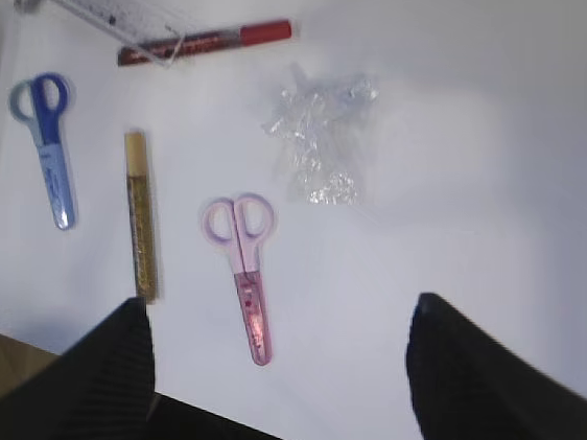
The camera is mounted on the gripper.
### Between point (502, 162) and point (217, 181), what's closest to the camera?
point (502, 162)

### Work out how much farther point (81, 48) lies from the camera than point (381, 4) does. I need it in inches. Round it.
~2 inches

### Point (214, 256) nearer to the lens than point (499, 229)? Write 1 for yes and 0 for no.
0

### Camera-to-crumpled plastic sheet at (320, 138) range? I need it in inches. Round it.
~14 inches

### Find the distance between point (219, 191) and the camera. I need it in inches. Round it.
~15 inches

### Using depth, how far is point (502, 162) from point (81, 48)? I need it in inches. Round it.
~12 inches

